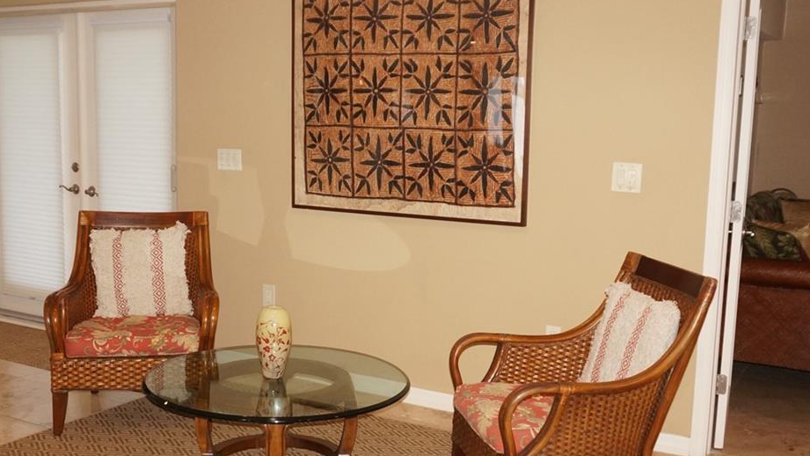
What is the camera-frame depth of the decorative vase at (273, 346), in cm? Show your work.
Edge pixels: (273, 304), (273, 380)
True span across the view ≈ 29.3 cm
Span in the image = 380 - 304 = 76 px
Focal length ≈ 940 px
Distance = focal length * true span / span in the image = 940 * 29.3 / 76 = 362.4 cm
